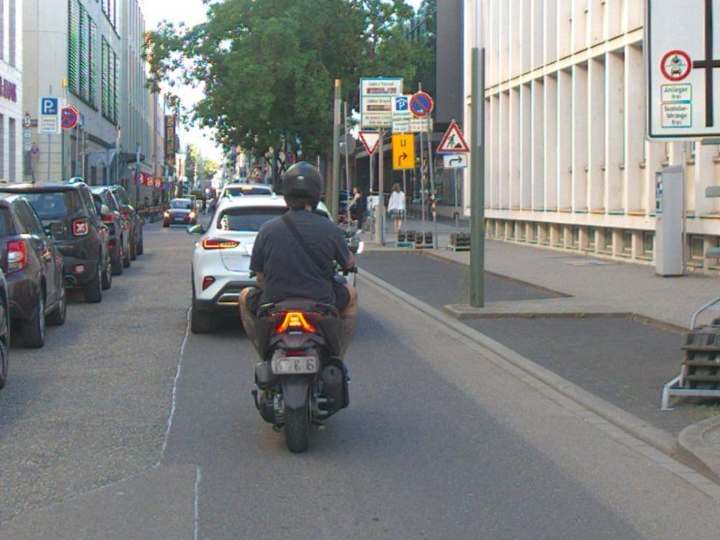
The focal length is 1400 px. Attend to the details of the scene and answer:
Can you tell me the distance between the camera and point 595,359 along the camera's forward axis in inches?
520

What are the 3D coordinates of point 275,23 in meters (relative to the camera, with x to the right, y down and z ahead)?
(-3.34, -9.24, 54.63)

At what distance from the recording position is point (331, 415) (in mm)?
8550

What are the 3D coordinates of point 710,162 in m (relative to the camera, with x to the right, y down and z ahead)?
(5.55, -1.62, 22.29)

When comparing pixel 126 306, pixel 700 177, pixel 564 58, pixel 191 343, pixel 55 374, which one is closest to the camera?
pixel 55 374

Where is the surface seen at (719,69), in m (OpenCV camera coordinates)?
(2.85, -1.52, 11.15)

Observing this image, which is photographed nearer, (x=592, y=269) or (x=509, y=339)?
(x=509, y=339)

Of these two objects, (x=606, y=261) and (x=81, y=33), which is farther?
(x=81, y=33)

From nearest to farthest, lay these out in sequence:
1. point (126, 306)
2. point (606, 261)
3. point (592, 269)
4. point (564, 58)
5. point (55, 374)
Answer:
point (55, 374) < point (126, 306) < point (592, 269) < point (606, 261) < point (564, 58)

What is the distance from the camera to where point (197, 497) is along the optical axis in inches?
286

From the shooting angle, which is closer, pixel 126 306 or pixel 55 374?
pixel 55 374

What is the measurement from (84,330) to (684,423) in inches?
316

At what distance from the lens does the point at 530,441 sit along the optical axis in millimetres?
9147

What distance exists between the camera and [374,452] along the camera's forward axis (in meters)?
8.52

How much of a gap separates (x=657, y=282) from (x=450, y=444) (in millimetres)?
12622

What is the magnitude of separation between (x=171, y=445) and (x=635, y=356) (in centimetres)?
590

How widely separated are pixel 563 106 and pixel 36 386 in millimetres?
21556

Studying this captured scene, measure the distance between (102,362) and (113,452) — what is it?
4.52 m

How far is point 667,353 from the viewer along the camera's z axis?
1356 centimetres

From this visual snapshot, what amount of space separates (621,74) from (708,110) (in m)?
16.5

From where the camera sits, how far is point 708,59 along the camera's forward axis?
1119 centimetres

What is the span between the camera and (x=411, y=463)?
8361mm

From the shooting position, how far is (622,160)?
1080 inches
